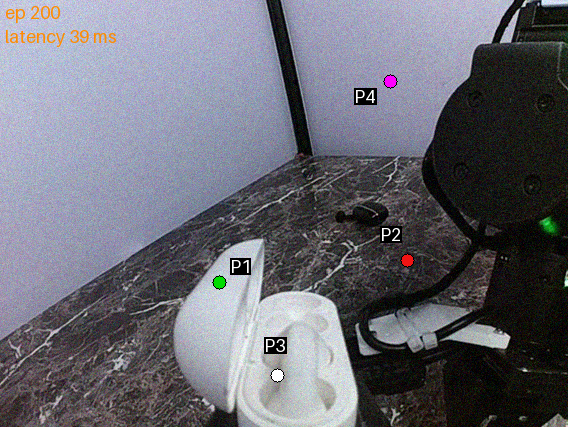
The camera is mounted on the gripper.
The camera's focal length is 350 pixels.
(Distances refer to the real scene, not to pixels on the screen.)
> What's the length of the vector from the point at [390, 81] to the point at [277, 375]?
Around 0.845 meters, point to point.
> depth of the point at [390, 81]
0.786 meters.
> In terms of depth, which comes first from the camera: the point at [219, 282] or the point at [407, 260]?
The point at [219, 282], I think.
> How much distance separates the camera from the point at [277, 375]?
Roughly 0.065 meters from the viewpoint.
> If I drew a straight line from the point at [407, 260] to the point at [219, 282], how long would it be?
Just about 0.380 meters.
